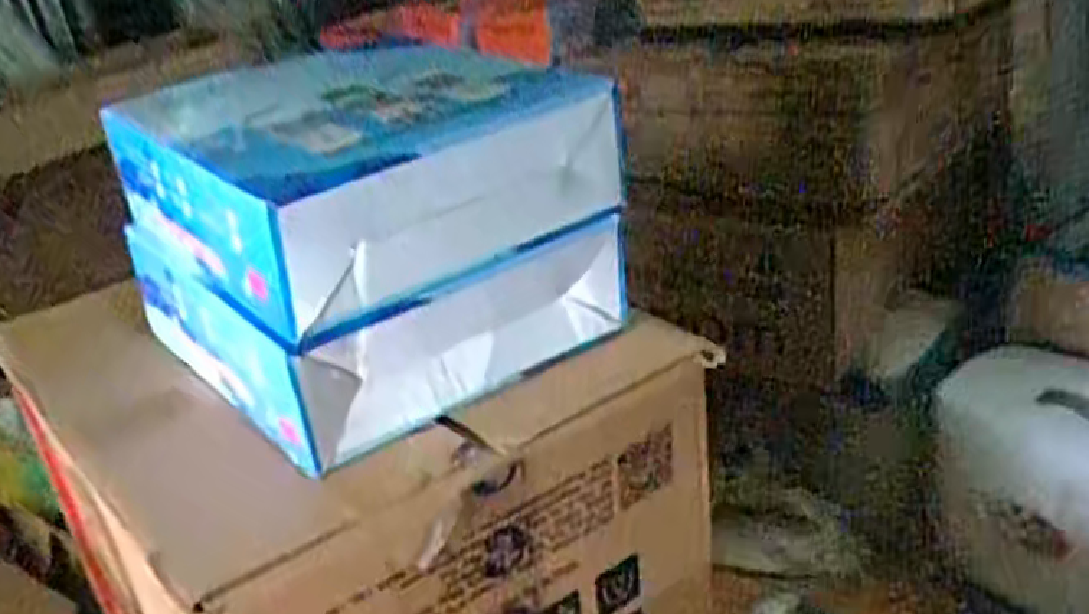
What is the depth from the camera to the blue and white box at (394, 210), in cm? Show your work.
Opposite edges: (148, 227), (611, 79)
Actual span across the line of sight ≈ 31.3 cm
Apparent span = √((611 - 148)² + (227 - 79)²) = 486 px
Focal length ≈ 1030 px
Depth = focal length · actual span / apparent span = 1030 · 31.3 / 486 = 66.3 cm
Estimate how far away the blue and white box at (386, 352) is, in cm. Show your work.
Opposite edges: (150, 327), (628, 315)
Actual span across the line of sight ≈ 31.7 cm
Apparent span = √((628 - 150)² + (327 - 315)²) = 478 px
Depth = focal length · actual span / apparent span = 1030 · 31.7 / 478 = 68.3 cm
